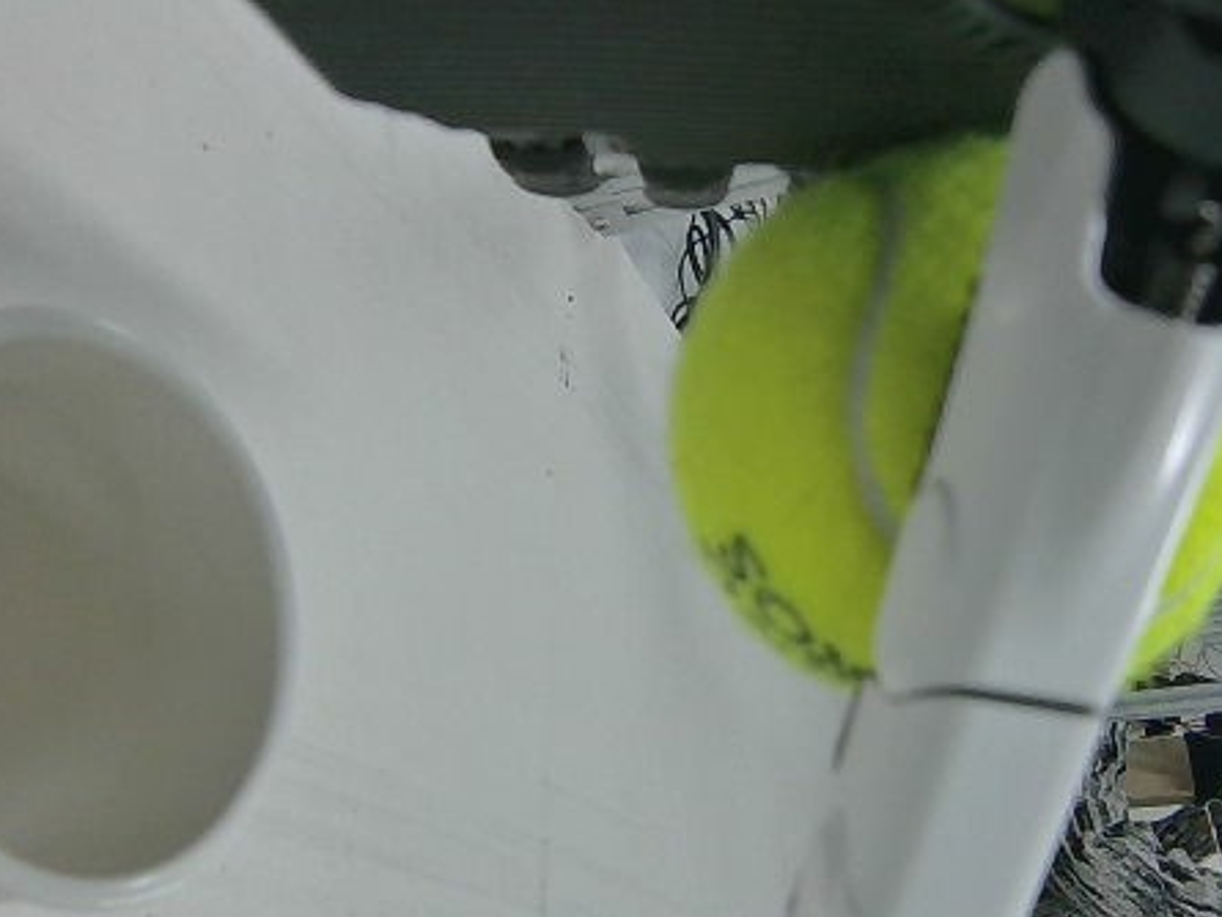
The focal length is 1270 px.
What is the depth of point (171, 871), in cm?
20.9
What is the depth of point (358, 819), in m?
0.415
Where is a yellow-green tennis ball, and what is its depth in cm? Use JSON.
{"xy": [775, 415], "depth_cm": 10.9}
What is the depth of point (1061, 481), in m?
0.089
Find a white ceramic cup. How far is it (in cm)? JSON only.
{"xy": [48, 591], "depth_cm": 26.2}
